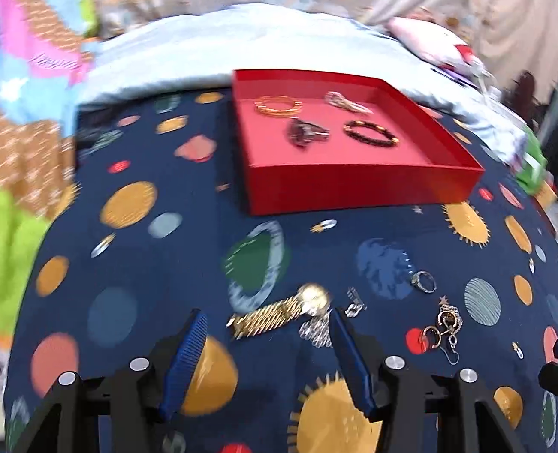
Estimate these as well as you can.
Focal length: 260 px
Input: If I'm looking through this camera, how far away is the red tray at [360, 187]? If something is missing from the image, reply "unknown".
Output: 20.1 cm
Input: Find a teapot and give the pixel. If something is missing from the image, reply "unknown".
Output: unknown
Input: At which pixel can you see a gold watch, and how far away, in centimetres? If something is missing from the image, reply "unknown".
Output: [281, 312], 15.8 cm
